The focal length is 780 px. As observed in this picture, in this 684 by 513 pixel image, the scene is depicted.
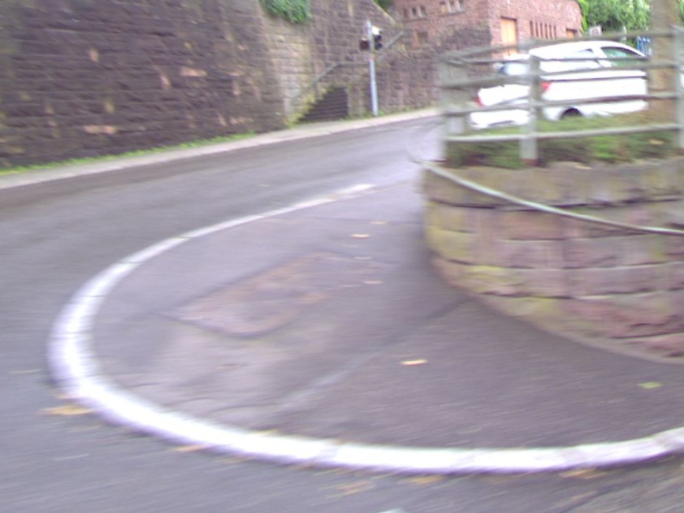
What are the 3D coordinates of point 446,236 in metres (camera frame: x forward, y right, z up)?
(6.46, 0.87, 0.16)

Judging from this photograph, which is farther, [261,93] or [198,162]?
[261,93]

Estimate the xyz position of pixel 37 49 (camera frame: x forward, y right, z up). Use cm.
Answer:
(1946, -698, 471)

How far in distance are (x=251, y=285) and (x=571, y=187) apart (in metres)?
2.60

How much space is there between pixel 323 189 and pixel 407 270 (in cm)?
407

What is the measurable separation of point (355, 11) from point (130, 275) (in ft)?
87.0

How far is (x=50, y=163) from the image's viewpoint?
19097 millimetres

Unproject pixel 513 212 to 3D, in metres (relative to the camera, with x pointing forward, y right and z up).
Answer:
(5.70, 1.27, 0.30)

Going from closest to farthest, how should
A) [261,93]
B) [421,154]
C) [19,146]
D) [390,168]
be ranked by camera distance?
1. [421,154]
2. [390,168]
3. [19,146]
4. [261,93]

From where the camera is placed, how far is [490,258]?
5.98 meters

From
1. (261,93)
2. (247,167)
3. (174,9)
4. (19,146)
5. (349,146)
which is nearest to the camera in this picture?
(247,167)

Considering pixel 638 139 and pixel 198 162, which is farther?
pixel 198 162

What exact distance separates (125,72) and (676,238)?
1830cm

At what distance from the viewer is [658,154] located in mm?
5583

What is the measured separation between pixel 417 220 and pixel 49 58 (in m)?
14.9

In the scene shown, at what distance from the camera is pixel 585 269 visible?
548cm

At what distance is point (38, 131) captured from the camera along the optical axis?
19.1 metres

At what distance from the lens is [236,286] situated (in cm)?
638

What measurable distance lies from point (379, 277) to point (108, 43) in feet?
55.2

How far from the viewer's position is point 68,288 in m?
7.08

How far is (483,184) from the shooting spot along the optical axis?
5.67 metres

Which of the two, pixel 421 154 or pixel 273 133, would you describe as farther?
pixel 273 133

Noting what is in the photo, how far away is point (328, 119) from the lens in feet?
88.7
